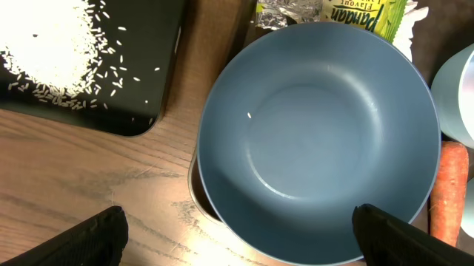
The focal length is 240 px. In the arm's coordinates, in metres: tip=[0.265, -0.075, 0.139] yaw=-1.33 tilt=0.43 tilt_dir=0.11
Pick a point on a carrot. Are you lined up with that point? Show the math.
Carrot: pixel (448, 193)
Going straight down, the gripper lands at: (229, 164)
Error right in the image ≈ 0.209 m
Error up in the image ≈ -0.026 m
Image right, in the arm's axes = (cos(yaw), sin(yaw)) = (cos(-1.33), sin(-1.33)) = (0.238, -0.971)
Image up, in the arm's axes = (-sin(yaw), cos(yaw)) = (0.971, 0.238)
Move = error right · image right + error up · image up = 0.209 · (0.238, -0.971) + (-0.026) · (0.971, 0.238) = (0.024, -0.209) m
Target = tip + move = (0.265, -0.075) + (0.024, -0.209) = (0.289, -0.284) m
Length of the move = √(0.024² + (-0.209)²) = 0.210 m
Lined up (within 0.02 m)? 0.210 ≥ 0.02, so no
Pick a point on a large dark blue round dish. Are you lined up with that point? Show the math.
Large dark blue round dish: pixel (320, 140)
Going straight down, the gripper lands at: (229, 164)
Error right in the image ≈ 0.092 m
Error up in the image ≈ 0.024 m
Image right, in the arm's axes = (cos(yaw), sin(yaw)) = (cos(-1.33), sin(-1.33)) = (0.238, -0.971)
Image up, in the arm's axes = (-sin(yaw), cos(yaw)) = (0.971, 0.238)
Move = error right · image right + error up · image up = 0.092 · (0.238, -0.971) + 0.024 · (0.971, 0.238) = (0.045, -0.084) m
Target = tip + move = (0.265, -0.075) + (0.045, -0.084) = (0.310, -0.159) m
Length of the move = √(0.045² + (-0.084)²) = 0.095 m
Lined up (within 0.02 m)? 0.095 ≥ 0.02, so no
